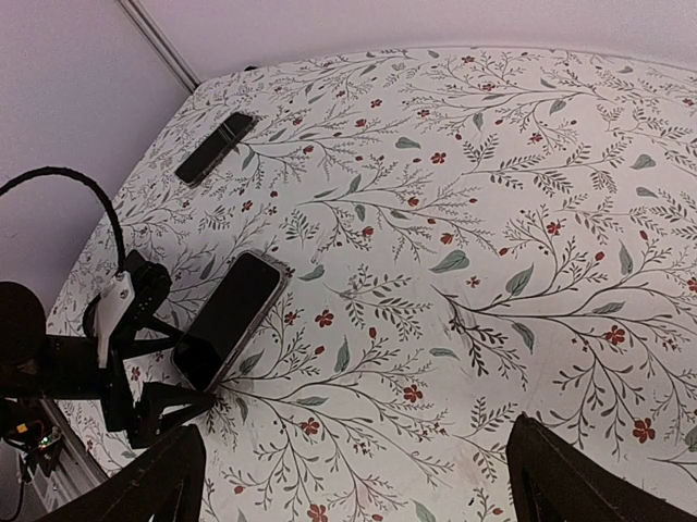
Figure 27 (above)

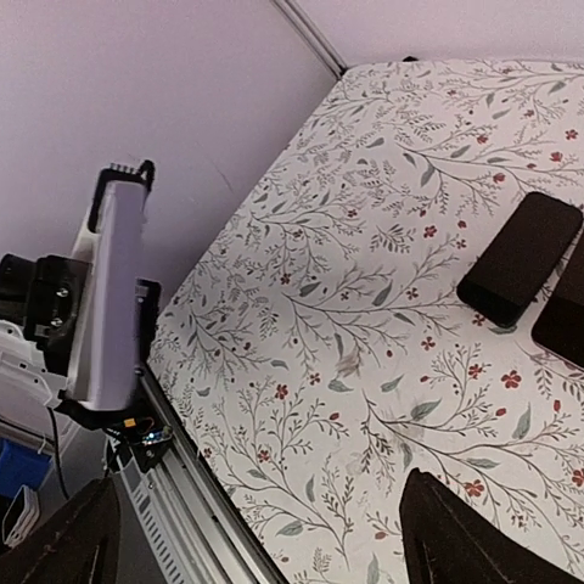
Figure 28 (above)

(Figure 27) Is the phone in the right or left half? left
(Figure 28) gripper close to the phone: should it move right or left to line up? right
